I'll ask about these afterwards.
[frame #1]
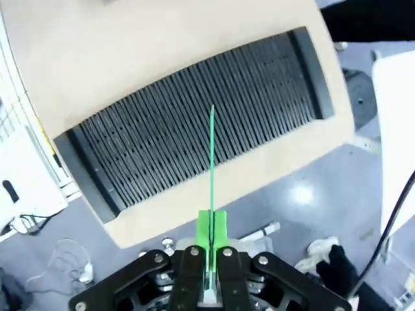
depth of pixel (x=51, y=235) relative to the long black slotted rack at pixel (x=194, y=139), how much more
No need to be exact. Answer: 0.97 m.
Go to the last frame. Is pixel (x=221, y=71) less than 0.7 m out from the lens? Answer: Yes.
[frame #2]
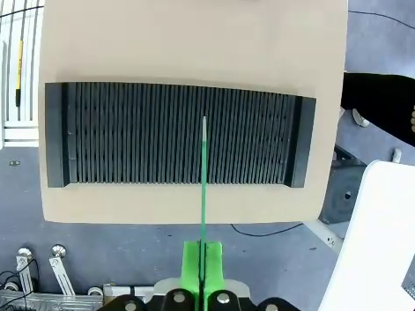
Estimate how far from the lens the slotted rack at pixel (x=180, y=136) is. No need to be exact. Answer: 0.55 m.
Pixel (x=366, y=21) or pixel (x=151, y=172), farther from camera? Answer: Pixel (x=366, y=21).
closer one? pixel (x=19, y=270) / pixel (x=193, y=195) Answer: Pixel (x=193, y=195).
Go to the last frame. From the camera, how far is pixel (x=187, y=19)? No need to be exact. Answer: 0.53 m.
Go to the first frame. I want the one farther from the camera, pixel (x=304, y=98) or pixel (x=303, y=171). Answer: Pixel (x=303, y=171).
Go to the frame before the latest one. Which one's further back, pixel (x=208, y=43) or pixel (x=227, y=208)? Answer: Pixel (x=227, y=208).
